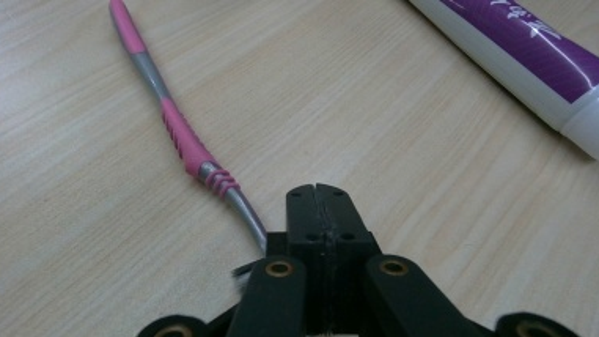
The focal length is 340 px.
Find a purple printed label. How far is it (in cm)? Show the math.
Position in the image: (568, 68)
Edges: (515, 57), (539, 20)
Size in pixels = sqrt((539 - 515)^2 + (57 - 20)^2) = 44 px
Real size ≈ 1.9 cm
Depth = focal length * real size / size in pixels = 340 * 1.9 / 44 = 14.7 cm
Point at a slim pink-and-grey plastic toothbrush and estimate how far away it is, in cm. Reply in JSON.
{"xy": [203, 169], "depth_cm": 13.0}
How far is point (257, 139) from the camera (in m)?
0.146
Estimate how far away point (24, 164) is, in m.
0.132
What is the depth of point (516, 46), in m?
0.157
